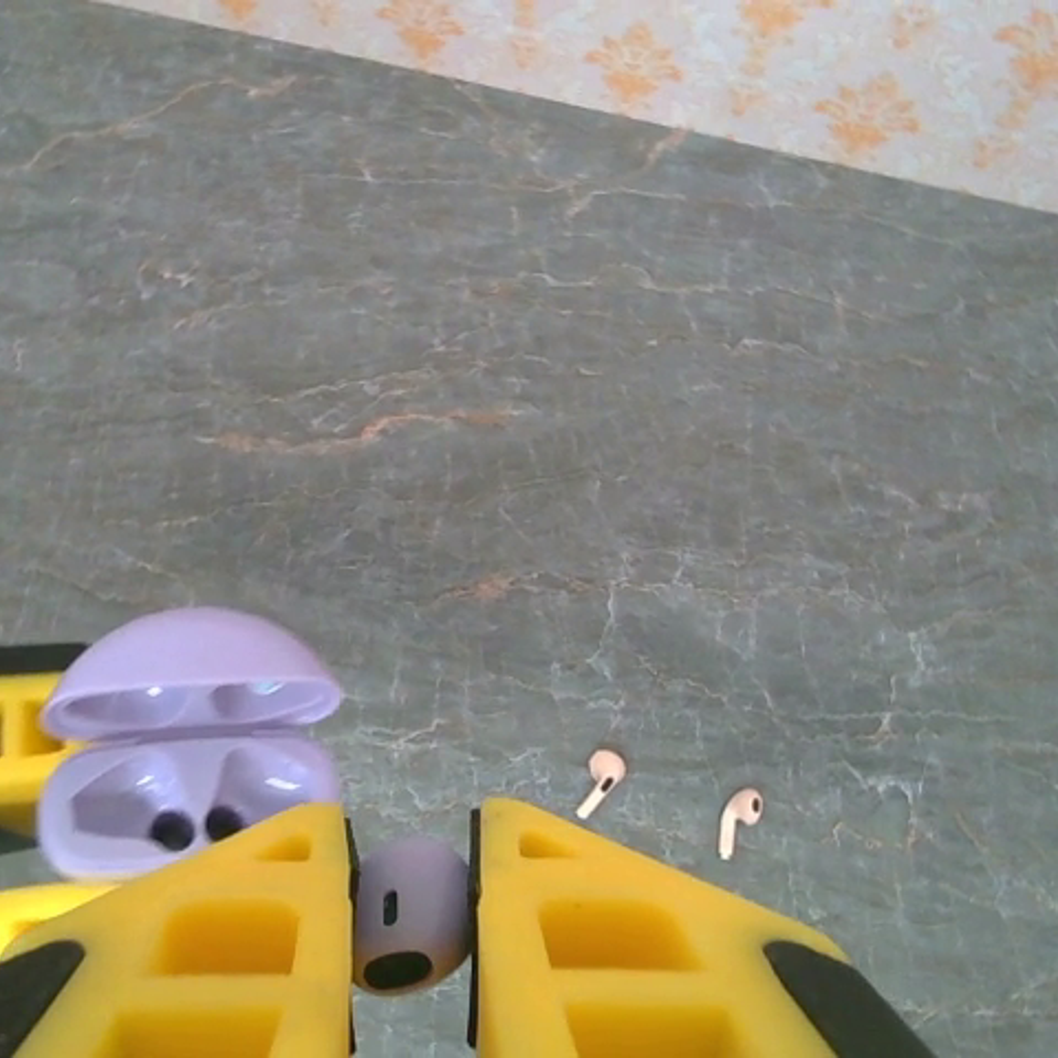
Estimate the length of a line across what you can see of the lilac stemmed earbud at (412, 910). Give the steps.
Physical span ~ 1.4 cm
Opposite edges: (412, 840), (412, 990)
Span in pixels = 990 - 840 = 150 px
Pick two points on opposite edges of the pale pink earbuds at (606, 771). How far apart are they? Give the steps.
Physical span ~ 2.7 cm
Opposite edges: (597, 807), (612, 749)
Span in pixels = sqrt((612 - 597)**2 + (807 - 749)**2) = 60 px
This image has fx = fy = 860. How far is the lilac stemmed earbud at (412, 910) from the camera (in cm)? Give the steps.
Distance from the camera = focal length * physical span / span in pixels = 860 * 1.4 / 150 = 8.0 cm
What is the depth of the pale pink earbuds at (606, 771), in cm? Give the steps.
Distance from the camera = focal length * physical span / span in pixels = 860 * 2.7 / 60 = 38.7 cm
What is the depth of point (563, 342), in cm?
49.8
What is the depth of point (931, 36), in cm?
45.9
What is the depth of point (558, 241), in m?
0.529
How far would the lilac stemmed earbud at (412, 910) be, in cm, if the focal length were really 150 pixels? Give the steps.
Distance from the camera = focal length * physical span / span in pixels = 150 * 1.4 / 150 = 1.4 cm
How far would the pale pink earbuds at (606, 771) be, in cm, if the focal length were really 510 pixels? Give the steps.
Distance from the camera = focal length * physical span / span in pixels = 510 * 2.7 / 60 = 22.9 cm
